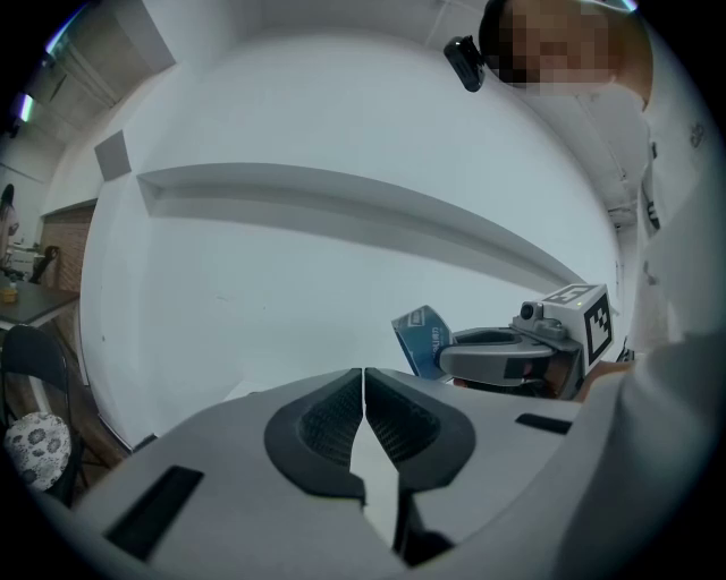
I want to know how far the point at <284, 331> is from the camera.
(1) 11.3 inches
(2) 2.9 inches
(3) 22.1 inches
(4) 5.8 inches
3
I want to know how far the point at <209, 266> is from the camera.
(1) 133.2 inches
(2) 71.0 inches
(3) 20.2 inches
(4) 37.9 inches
3
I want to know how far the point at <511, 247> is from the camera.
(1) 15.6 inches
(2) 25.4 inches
2
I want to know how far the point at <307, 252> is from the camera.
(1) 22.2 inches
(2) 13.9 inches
1
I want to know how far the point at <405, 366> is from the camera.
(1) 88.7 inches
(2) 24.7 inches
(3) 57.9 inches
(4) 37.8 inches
2
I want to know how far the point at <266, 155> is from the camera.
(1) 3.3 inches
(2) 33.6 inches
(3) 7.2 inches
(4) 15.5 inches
4
